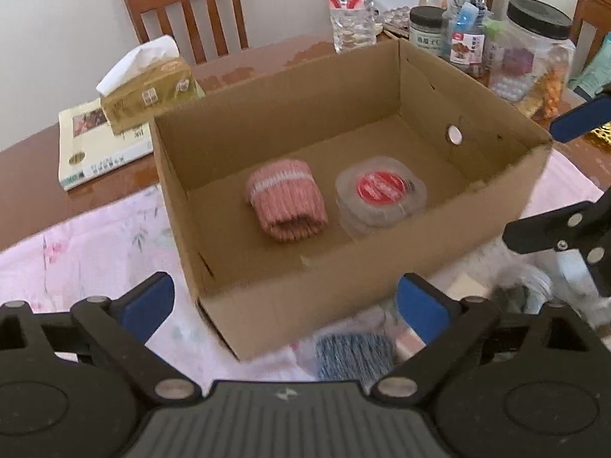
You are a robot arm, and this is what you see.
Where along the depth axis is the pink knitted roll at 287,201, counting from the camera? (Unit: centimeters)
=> approx. 33.7 cm
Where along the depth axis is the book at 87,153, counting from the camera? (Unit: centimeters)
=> approx. 47.0 cm
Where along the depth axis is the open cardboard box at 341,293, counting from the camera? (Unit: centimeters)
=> approx. 24.2 cm
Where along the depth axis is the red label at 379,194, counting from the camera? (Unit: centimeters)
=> approx. 32.4 cm
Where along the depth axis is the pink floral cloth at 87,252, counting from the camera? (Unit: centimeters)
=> approx. 36.3 cm
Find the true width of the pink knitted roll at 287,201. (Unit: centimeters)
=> approx. 6.4 cm
